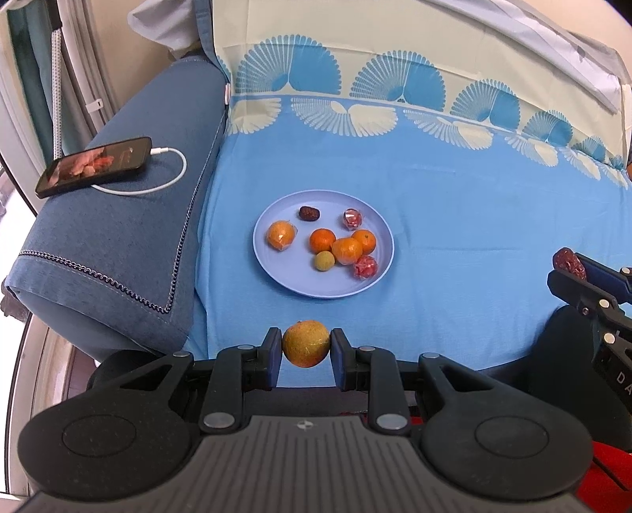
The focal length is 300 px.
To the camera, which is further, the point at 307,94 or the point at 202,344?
the point at 307,94

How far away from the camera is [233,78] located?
60.4 cm

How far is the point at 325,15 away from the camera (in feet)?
1.702

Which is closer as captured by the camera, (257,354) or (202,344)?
(257,354)

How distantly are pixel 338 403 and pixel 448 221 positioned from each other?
356mm

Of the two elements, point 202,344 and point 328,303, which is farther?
point 328,303

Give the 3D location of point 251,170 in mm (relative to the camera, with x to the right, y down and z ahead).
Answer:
(-108, -176, 533)

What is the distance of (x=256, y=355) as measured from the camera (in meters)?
0.107

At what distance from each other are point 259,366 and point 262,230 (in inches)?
13.26

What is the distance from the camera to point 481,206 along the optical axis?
501mm

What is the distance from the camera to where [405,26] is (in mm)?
531

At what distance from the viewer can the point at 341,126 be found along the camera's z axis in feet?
2.104

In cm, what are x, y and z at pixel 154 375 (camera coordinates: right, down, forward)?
(-4.9, 3.6, 8.1)

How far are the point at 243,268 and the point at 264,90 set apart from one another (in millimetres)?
503

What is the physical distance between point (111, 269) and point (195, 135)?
0.996 ft

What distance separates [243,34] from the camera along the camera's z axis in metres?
0.538

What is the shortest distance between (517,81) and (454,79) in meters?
0.235

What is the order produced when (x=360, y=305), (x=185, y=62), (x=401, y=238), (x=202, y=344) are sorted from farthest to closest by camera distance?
1. (x=185, y=62)
2. (x=401, y=238)
3. (x=360, y=305)
4. (x=202, y=344)

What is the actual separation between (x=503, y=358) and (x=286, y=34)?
79.4 cm

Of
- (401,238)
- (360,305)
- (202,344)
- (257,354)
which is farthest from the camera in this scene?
(401,238)

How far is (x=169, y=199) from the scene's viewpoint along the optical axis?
34.3 centimetres

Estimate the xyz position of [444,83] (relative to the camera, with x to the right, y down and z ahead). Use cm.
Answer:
(37.9, -49.9, 63.8)

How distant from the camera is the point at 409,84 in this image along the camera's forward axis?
649mm
